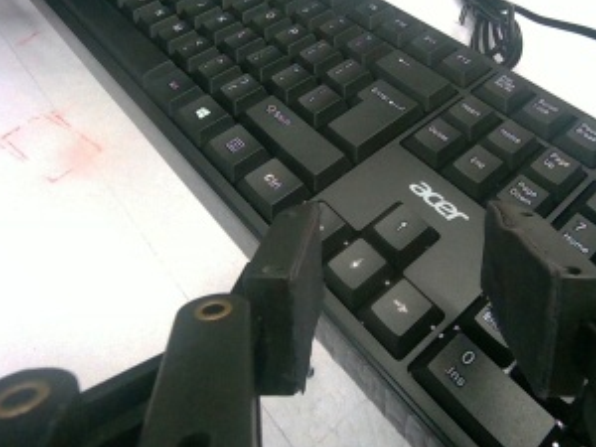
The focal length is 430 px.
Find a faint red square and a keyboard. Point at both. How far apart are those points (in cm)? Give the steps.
Faint red square: pixel (44, 144), depth ≈ 18.9 cm
Keyboard: pixel (320, 102), depth ≈ 17.1 cm
Offset in the image plane ≈ 12.4 cm
Depth offset = 18.9 - 17.1 = 1.8 cm
Straight-line distance = sqrt(offset in the image plane^2 + depth offset^2) = sqrt(12.4^2 + 1.8^2) = 12.5 cm
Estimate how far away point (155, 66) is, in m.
0.190
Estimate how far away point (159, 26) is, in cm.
20.6
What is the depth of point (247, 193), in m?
0.150
